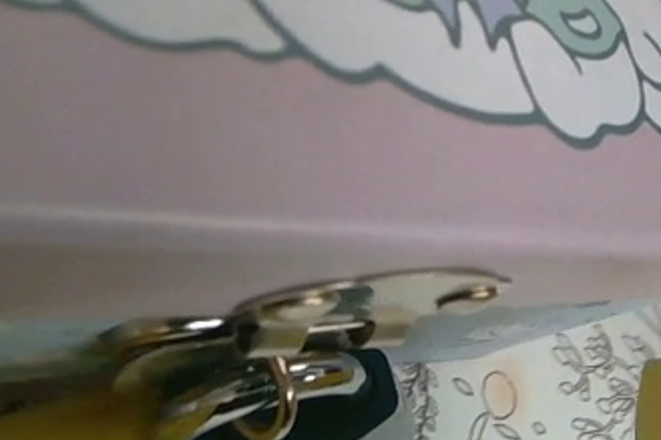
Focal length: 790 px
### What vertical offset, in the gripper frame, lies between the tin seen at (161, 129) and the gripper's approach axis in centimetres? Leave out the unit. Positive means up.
5.4

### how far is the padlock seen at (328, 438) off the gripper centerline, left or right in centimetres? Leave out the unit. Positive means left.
1.0

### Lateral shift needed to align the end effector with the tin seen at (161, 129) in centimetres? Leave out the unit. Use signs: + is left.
1.4

